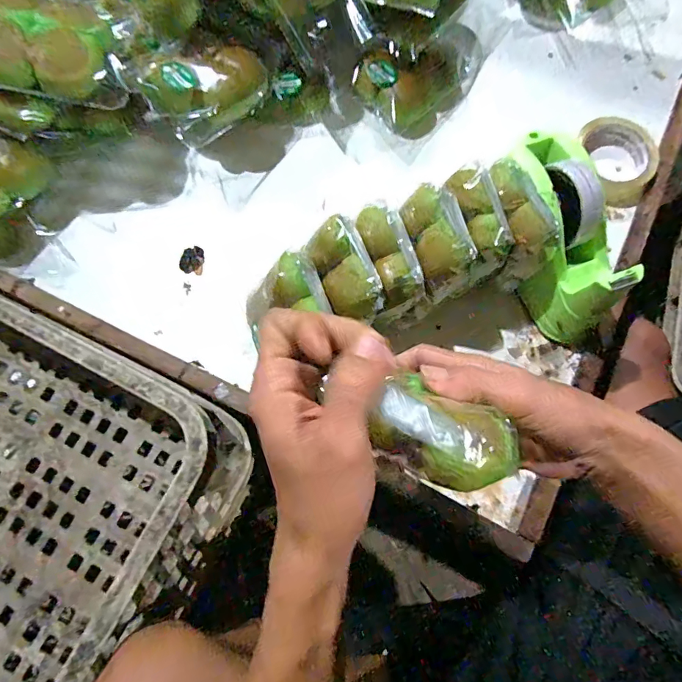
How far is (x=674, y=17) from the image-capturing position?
602mm

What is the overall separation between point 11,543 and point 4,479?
64 mm

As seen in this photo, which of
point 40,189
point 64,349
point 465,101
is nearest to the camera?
point 64,349

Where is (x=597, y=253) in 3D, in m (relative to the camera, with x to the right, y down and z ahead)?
(0.253, -0.086, 0.422)

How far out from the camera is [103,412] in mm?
461

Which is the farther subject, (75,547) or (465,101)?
(465,101)

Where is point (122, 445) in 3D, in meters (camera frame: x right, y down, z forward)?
(-0.225, 0.108, 0.449)

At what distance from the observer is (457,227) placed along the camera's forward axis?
1.253 feet

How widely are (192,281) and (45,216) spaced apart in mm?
179

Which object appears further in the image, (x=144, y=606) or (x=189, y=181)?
(x=189, y=181)

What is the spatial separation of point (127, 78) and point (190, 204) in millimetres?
131

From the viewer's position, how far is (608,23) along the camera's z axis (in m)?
0.602

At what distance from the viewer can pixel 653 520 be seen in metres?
0.252

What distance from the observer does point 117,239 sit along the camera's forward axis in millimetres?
498

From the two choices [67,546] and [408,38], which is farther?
[408,38]

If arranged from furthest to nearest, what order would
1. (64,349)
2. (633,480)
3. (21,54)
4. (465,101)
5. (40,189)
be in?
1. (465,101)
2. (40,189)
3. (21,54)
4. (64,349)
5. (633,480)

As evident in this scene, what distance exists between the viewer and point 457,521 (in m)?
0.416

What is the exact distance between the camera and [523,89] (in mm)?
568

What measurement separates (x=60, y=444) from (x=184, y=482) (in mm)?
227

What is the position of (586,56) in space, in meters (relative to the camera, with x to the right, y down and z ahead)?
(0.330, -0.380, 0.579)

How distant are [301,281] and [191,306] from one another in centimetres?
16.6

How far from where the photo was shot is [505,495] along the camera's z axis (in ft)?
1.419

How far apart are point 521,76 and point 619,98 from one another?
0.134m
